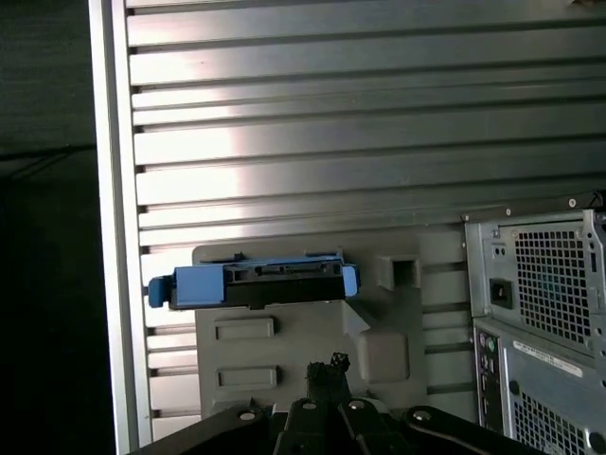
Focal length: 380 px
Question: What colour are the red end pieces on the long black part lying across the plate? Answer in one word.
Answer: Blue

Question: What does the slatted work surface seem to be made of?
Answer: It seems to be made of shiny metal, probably aluminium.

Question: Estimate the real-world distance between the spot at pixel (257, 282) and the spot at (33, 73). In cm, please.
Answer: Estimated: 141.1 centimeters.

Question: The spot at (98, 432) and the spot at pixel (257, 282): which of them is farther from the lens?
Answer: The spot at (98, 432) is the more distant one.

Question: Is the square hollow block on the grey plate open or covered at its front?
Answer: The hollow block is open at its front.

